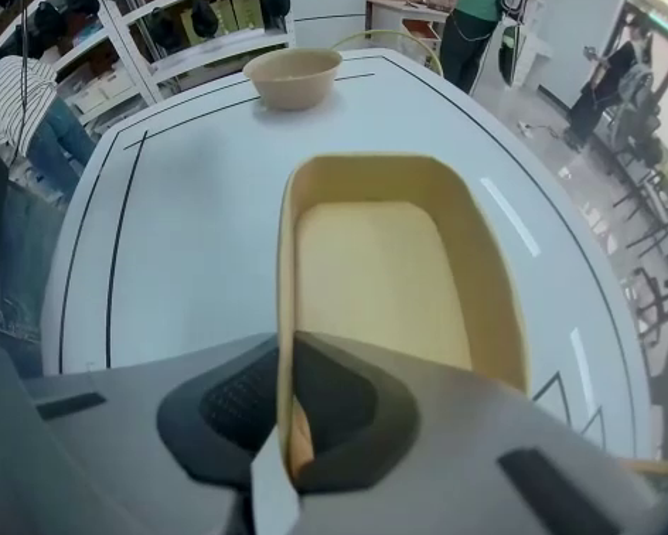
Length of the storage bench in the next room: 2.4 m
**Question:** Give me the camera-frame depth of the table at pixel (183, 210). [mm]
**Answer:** Approximately 157 mm.

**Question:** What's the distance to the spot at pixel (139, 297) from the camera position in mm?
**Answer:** I'd estimate 128 mm.

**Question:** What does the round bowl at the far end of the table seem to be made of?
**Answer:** It seems to be made of plastic.

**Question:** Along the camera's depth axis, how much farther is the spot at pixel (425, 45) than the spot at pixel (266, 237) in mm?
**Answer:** My estimate is 325 mm.

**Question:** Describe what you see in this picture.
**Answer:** A gripper is holding the edge of a yellowish rectangular tray over a white table with black lines, with a round bowl farther back and people in the room beyond.

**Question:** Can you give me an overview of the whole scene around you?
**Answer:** My gripper is at the near edge of a pale, empty tray on a white table marked with dark lines, and a beige bowl sits near the far edge. Behind the table there are shelves holding various items, and a few people are around the room. Chairs and a shiny floor are visible off to the right.

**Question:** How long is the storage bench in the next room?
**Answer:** The storage bench in the next room is 2.4 m long.

